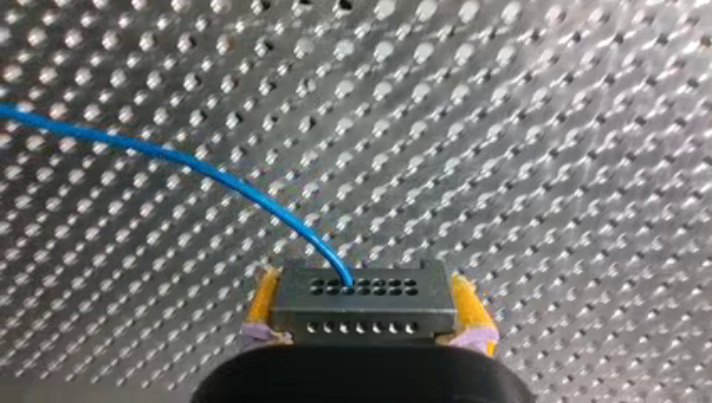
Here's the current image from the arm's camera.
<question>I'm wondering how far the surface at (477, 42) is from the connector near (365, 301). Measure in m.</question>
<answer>About 0.177 m.</answer>
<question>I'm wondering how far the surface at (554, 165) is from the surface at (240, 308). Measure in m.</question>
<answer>About 0.216 m.</answer>
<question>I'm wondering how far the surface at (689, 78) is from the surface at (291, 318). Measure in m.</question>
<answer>About 0.239 m.</answer>
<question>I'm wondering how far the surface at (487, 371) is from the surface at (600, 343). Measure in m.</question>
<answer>About 0.286 m.</answer>
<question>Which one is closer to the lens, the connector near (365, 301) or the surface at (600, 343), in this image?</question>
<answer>The connector near (365, 301) is closest.</answer>
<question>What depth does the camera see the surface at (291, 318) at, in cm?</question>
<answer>11.4 cm, roughly.</answer>
